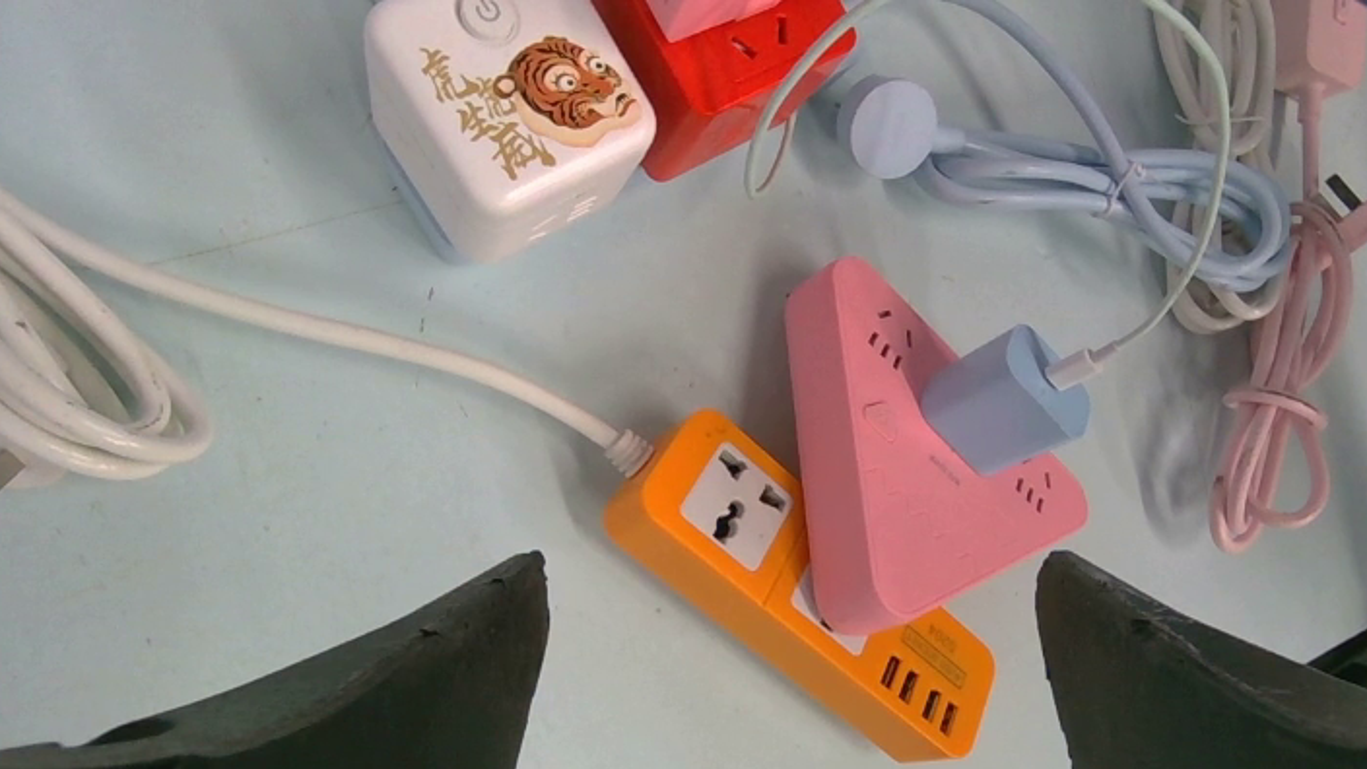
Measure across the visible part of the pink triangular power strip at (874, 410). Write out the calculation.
Physical size ≈ 12.5 cm
Edges: (804, 284), (971, 585)
Apparent size = √((971 − 804)² + (585 − 284)²) = 344 px
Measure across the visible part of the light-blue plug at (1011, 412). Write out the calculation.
Physical size ≈ 4.2 cm
Edges: (972, 351), (1037, 453)
Apparent size = √((1037 − 972)² + (453 − 351)²) = 121 px
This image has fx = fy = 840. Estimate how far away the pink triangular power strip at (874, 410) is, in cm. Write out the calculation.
Depth = focal length × physical size / apparent size = 840 × 12.5 / 344 = 30.5 cm
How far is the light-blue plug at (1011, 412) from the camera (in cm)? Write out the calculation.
Depth = focal length × physical size / apparent size = 840 × 4.2 / 121 = 29.2 cm
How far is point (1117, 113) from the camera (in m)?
0.401
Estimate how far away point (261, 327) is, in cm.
26.0
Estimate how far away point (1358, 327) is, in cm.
47.0
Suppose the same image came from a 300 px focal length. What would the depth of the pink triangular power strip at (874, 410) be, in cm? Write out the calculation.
Depth = focal length × physical size / apparent size = 300 × 12.5 / 344 = 10.9 cm
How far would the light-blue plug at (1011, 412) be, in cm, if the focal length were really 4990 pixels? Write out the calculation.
Depth = focal length × physical size / apparent size = 4990 × 4.2 / 121 = 173.2 cm
